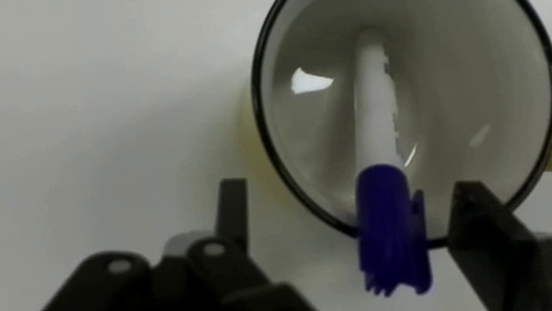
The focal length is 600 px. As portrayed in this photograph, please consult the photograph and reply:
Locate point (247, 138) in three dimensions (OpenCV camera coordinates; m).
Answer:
(-0.013, -0.008, 0.260)

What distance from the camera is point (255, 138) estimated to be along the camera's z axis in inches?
10.24

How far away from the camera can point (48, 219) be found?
24.4cm

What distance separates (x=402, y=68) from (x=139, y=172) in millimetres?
119

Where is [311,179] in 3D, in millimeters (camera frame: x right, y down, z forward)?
(15, 10, 251)

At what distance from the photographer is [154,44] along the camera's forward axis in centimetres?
25.6

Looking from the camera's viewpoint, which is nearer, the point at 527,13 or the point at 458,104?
the point at 527,13

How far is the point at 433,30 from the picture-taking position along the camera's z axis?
226 millimetres

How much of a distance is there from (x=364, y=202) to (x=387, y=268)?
2.3 centimetres

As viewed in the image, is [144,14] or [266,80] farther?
[144,14]

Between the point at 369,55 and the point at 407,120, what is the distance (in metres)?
0.037

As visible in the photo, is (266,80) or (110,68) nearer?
(266,80)

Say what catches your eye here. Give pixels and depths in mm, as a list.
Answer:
- marker (378, 124): 199 mm

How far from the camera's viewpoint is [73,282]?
0.110m

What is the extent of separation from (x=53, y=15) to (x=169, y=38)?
50 millimetres

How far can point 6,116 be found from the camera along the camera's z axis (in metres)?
0.244

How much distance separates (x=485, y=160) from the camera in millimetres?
206

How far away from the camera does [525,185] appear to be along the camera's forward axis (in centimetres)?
18.0
